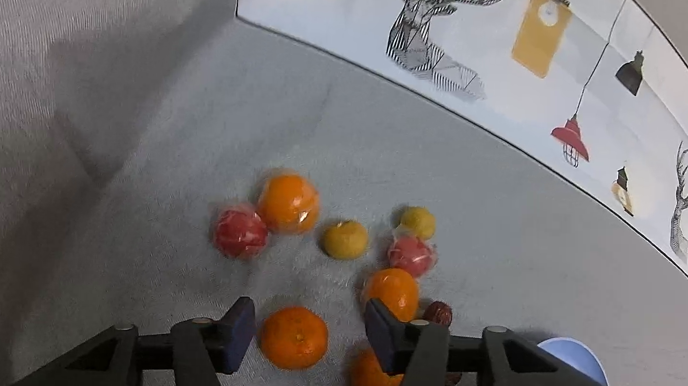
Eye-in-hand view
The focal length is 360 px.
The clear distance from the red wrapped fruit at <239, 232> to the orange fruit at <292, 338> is 36 millimeters.
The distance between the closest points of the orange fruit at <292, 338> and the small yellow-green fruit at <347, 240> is 45 millimeters.
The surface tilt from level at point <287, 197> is 18 degrees.
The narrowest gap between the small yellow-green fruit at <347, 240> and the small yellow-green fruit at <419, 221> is 33 millimeters.
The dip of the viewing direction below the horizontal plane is 57 degrees.
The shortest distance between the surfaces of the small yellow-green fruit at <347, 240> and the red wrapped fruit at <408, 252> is 17 millimeters.
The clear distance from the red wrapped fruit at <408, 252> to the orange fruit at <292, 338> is 66 millimeters.
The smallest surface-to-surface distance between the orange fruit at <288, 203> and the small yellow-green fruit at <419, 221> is 67 millimeters.
